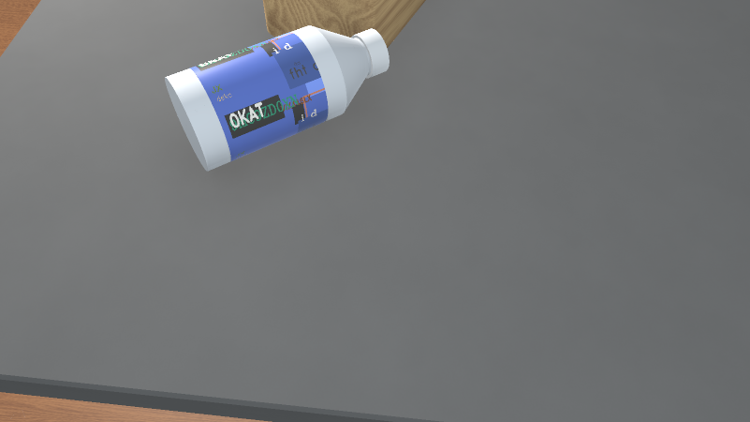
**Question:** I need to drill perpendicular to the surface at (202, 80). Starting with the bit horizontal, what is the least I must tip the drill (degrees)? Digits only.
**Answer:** 87

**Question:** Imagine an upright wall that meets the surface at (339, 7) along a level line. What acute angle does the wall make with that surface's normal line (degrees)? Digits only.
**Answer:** 90

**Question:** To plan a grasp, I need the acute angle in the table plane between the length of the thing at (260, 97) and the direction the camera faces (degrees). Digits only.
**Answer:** 55

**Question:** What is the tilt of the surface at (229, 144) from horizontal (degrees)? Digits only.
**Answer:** 86

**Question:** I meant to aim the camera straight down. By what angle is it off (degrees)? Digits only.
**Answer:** 34

